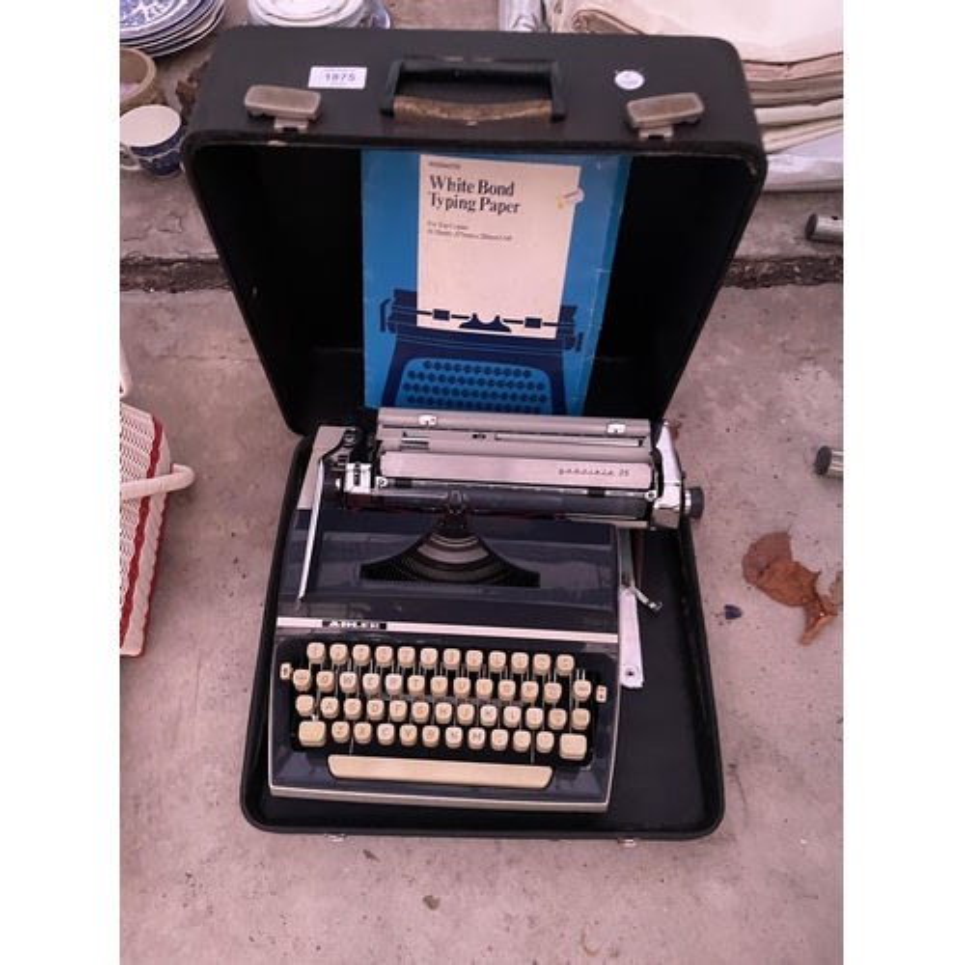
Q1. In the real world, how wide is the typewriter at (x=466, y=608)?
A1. About 36.6 cm

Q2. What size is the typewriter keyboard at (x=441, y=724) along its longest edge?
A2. About 26.4 cm

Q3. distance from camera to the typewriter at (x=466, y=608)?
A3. About 98.8 cm

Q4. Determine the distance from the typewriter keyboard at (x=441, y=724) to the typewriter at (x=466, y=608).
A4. About 9.2 cm

